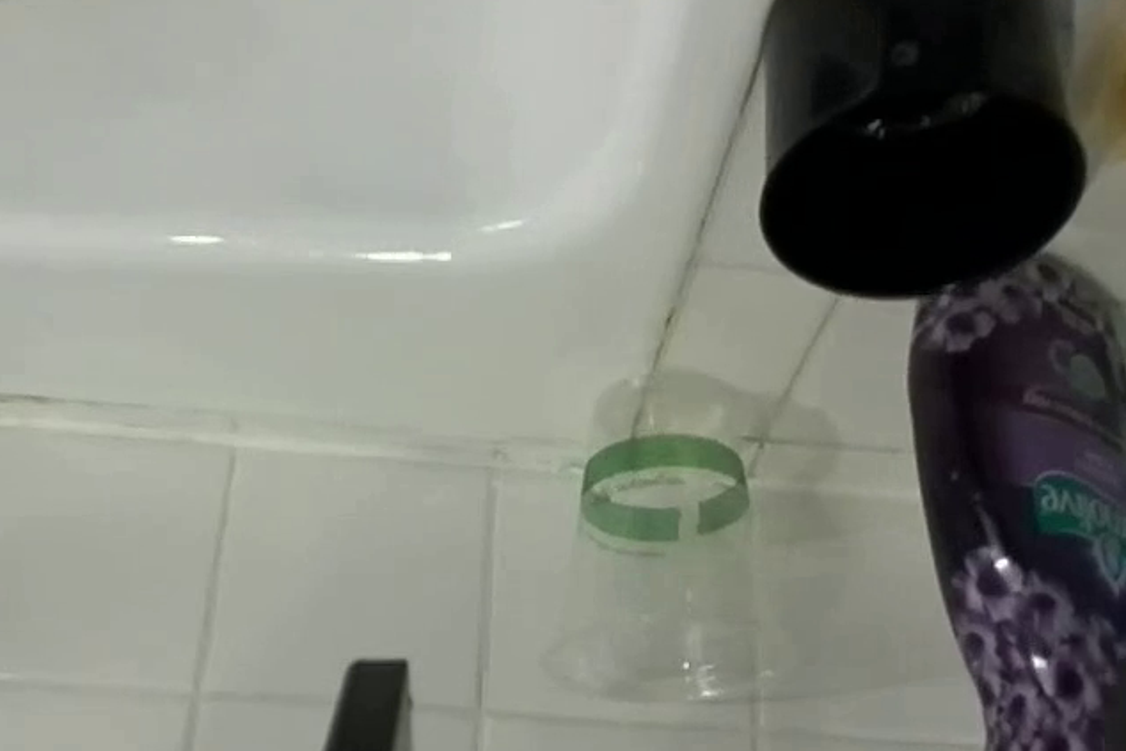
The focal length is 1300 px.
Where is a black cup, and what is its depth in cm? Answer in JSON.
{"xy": [922, 190], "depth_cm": 34.6}
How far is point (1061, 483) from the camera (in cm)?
37.7
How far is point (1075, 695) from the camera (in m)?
0.355
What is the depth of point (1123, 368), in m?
0.433
